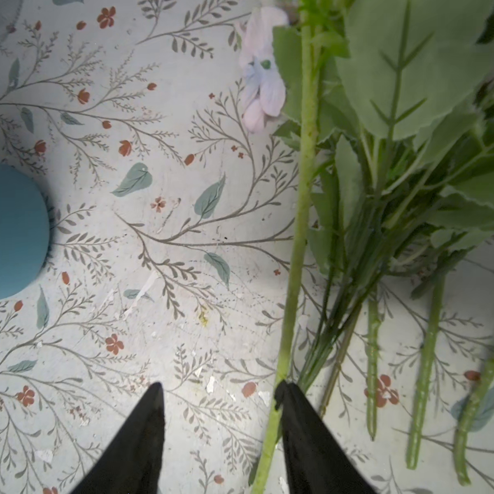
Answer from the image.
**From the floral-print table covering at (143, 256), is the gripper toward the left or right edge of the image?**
right

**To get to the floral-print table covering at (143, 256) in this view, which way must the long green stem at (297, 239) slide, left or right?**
left

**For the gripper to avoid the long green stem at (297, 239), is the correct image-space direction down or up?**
down

